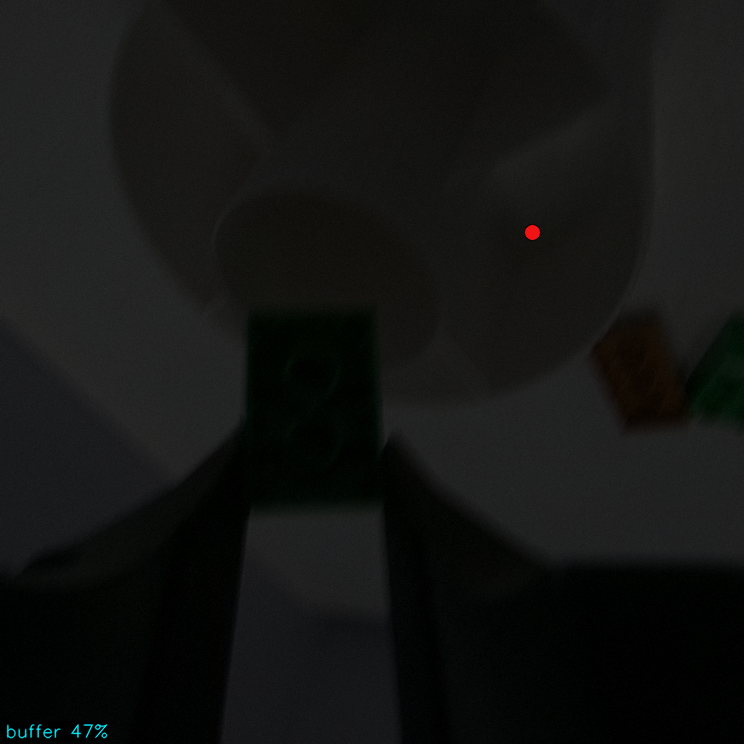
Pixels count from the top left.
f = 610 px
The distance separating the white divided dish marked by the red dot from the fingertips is 136 mm.
